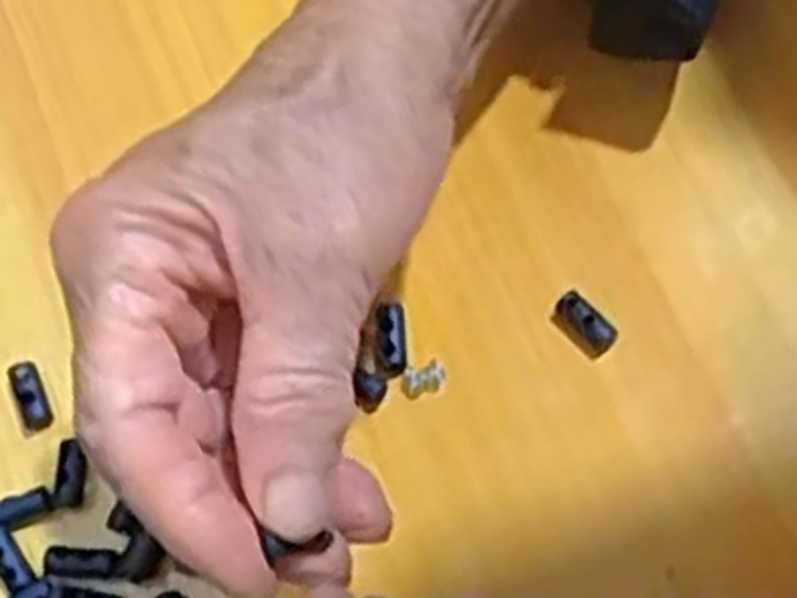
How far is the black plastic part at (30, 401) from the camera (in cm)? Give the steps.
Opposite edges: (18, 362), (41, 430)
Real size ≈ 2.0 cm
Size in pixels = √((41 − 18)² + (430 − 362)²) = 72 px
Focal length ≈ 1300 px
Distance = focal length × real size ÷ size in pixels = 1300 × 2.0 ÷ 72 = 36.1 cm
